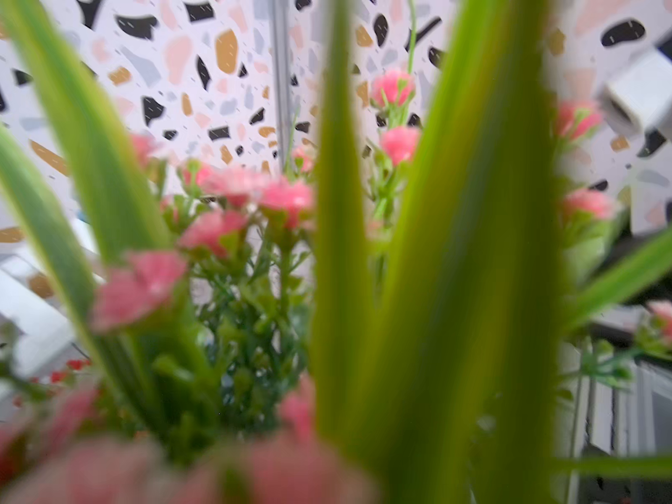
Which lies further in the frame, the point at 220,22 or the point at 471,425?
the point at 220,22

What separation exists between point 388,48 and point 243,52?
0.926 feet

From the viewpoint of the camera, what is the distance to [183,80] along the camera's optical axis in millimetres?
491

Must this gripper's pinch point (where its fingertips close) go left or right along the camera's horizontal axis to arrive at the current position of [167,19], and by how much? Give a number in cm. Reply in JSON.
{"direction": "left", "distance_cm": 26.0}

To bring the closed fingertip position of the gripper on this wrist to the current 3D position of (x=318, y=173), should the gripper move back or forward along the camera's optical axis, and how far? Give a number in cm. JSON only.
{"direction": "back", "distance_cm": 3.8}

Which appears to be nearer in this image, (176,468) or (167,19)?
(176,468)

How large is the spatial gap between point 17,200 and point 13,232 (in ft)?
1.613

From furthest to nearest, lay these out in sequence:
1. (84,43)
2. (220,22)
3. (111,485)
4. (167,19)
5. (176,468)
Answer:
(220,22) → (167,19) → (84,43) → (176,468) → (111,485)

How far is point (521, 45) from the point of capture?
53 millimetres

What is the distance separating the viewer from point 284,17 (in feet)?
1.926

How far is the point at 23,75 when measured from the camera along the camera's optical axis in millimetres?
331

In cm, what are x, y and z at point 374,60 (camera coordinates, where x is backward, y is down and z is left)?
(-53.5, -32.8, -6.7)

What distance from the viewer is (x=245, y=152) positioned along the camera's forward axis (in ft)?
2.192

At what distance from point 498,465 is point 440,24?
0.570 meters

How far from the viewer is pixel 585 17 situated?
1.237 feet

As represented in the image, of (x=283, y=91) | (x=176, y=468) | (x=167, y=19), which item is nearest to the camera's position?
(x=176, y=468)

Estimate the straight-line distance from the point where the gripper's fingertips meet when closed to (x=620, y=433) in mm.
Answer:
554

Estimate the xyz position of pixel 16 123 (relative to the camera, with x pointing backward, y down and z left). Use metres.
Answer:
(-0.341, -0.156, 0.413)

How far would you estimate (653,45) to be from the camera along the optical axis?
0.363 m

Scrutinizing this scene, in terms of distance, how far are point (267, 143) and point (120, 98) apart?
0.329m

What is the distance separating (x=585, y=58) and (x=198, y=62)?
583 mm

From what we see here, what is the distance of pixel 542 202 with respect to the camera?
5.5cm

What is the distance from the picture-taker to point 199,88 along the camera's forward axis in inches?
20.50

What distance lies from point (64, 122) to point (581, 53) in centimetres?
54.4

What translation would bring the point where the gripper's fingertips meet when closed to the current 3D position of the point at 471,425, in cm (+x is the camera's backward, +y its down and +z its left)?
(3.9, -2.3, -3.2)

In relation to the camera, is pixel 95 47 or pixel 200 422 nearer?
pixel 200 422

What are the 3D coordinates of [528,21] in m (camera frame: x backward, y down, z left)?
(-0.053, -0.038, -0.033)
